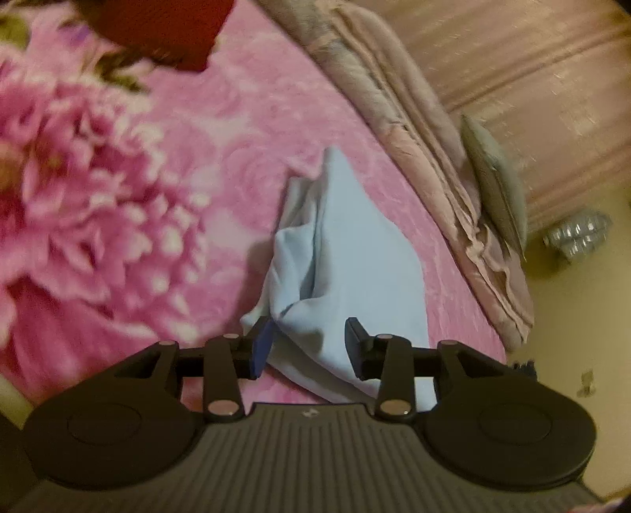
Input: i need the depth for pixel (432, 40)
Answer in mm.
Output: about 1268 millimeters
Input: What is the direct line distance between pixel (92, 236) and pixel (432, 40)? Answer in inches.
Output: about 73.7 inches
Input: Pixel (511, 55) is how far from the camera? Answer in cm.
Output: about 110.2 centimeters
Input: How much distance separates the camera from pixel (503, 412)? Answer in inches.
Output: about 1.9 inches
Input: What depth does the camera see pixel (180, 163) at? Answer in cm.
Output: about 19.9 centimeters
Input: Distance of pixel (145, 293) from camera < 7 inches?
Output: yes
